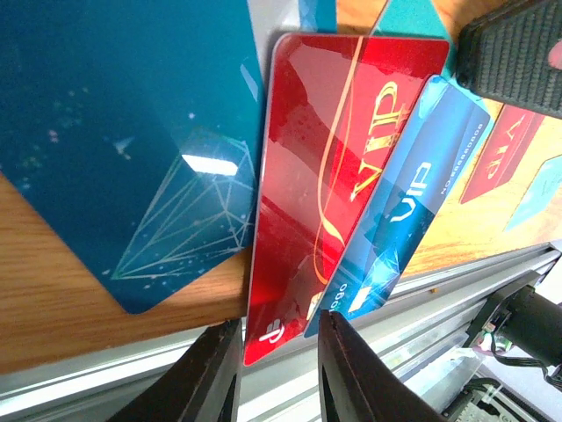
(1) In three-dimensional space, how far apart are the spot at x=342, y=52 and the spot at x=326, y=149?
Solution: 19 mm
(2) What distance is the spot at x=326, y=149 from the camera at?
Options: 73 mm | 48 mm
Solution: 73 mm
(3) How far away does the spot at x=158, y=282 sit from the point where this was shot?
Options: 99 mm | 65 mm | 43 mm | 28 mm
Solution: 65 mm
(4) What depth does the camera see the spot at x=368, y=111 at?
Options: 20 mm | 48 mm | 31 mm | 75 mm
Solution: 75 mm
